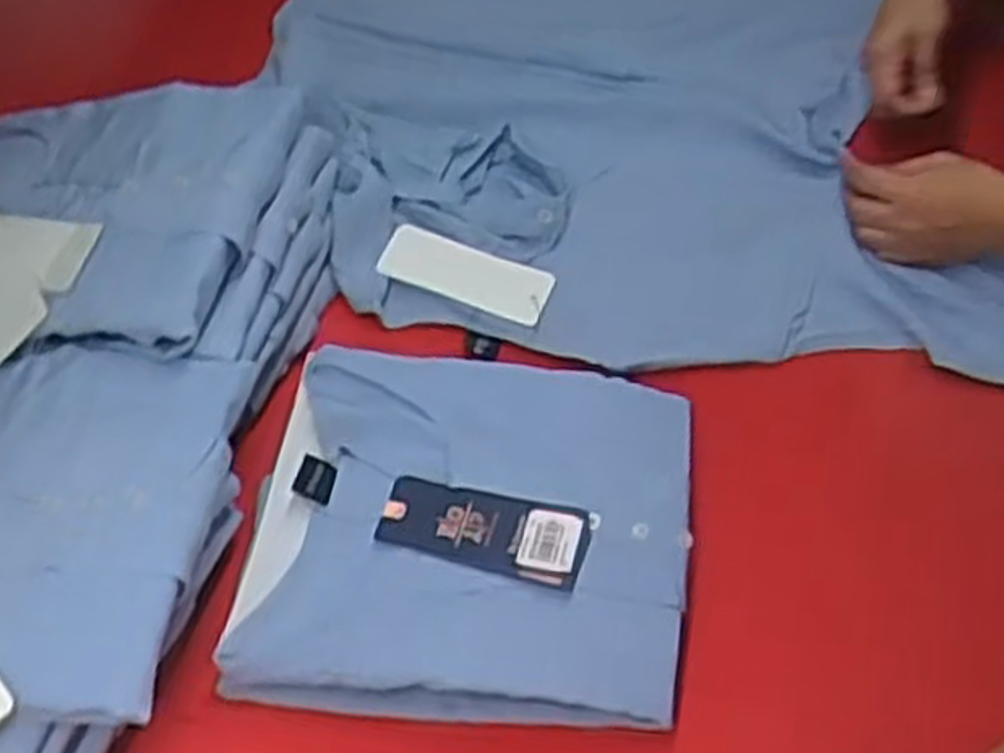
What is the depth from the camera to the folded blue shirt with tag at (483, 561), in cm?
68.9
